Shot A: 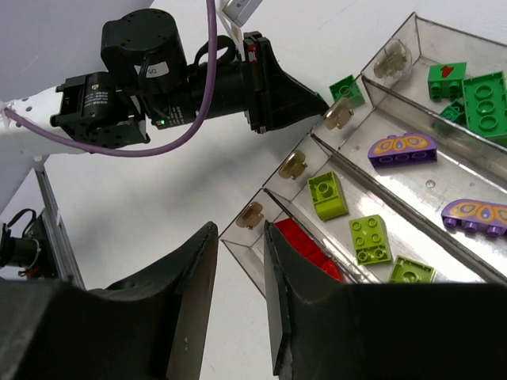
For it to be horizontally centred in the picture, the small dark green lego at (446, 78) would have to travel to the left.
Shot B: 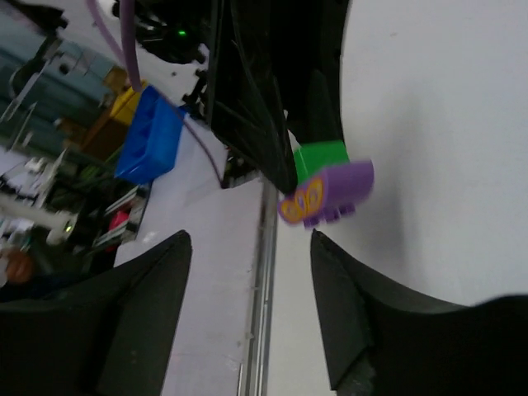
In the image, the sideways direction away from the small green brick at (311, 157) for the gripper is left.
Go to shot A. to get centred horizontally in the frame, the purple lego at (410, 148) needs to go left.
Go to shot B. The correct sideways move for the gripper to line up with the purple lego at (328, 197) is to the right.
